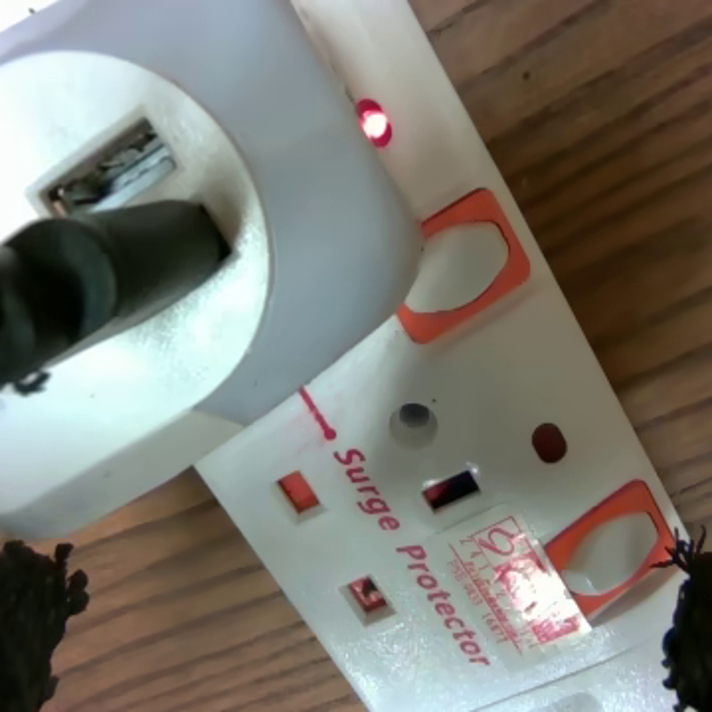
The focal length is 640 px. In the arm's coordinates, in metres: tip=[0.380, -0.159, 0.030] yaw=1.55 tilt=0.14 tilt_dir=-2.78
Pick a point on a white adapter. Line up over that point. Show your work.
White adapter: at (186, 149)
Where the gripper would land: (377, 543)
Gap right in the picture ≈ -0.015 m
Gap up in the picture ≈ 0.062 m
Picture right, in the arm's axes = (cos(yaw), sin(yaw)) = (cos(1.55), sin(1.55)) = (0.021, 1.000)
Picture up, in the arm's axes = (-sin(yaw), cos(yaw)) = (-1.000, 0.021)
Move = gap right · picture right + gap up · picture up = -0.015 · (0.021, 1.000) + 0.062 · (-1.000, 0.021) = (-0.062, -0.014) m
Target = tip + move = (0.380, -0.159) + (-0.062, -0.014) = (0.318, -0.173) m
Distance to move = √((-0.062)² + (-0.014)²) = 0.064 m
Lined up before the move (within 0.02 m)? 0.064 ≥ 0.02, so no
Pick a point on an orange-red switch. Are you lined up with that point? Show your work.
Orange-red switch: at (618, 548)
Where the gripper would land: (377, 543)
Gap right in the picture ≈ 0.040 m
Gap up in the picture ≈ 0.001 m
Picture right, in the arm's axes = (cos(yaw), sin(yaw)) = (cos(1.55), sin(1.55)) = (0.021, 1.000)
Picture up, in the arm's axes = (-sin(yaw), cos(yaw)) = (-1.000, 0.021)
Move = gap right · picture right + gap up · picture up = 0.040 · (0.021, 1.000) + 0.001 · (-1.000, 0.021) = (0.000, 0.040) m
Target = tip + move = (0.380, -0.159) + (0.000, 0.040) = (0.380, -0.119) m
Distance to move = √(0.000² + 0.040²) = 0.040 m
Lined up (within 0.02 m)? 0.040 ≥ 0.02, so no
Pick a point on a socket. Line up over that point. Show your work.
Socket: at (499, 455)
Where the gripper would land: (377, 543)
Gap right in the picture ≈ 0.020 m
Gap up in the picture ≈ 0.016 m
Picture right, in the arm's axes = (cos(yaw), sin(yaw)) = (cos(1.55), sin(1.55)) = (0.021, 1.000)
Picture up, in the arm's axes = (-sin(yaw), cos(yaw)) = (-1.000, 0.021)
Move = gap right · picture right + gap up · picture up = 0.020 · (0.021, 1.000) + 0.016 · (-1.000, 0.021) = (-0.016, 0.020) m
Target = tip + move = (0.380, -0.159) + (-0.016, 0.020) = (0.364, -0.139) m
Distance to move = √((-0.016)² + 0.020²) = 0.026 m
Lined up before the move (within 0.02 m)? 0.026 ≥ 0.02, so no
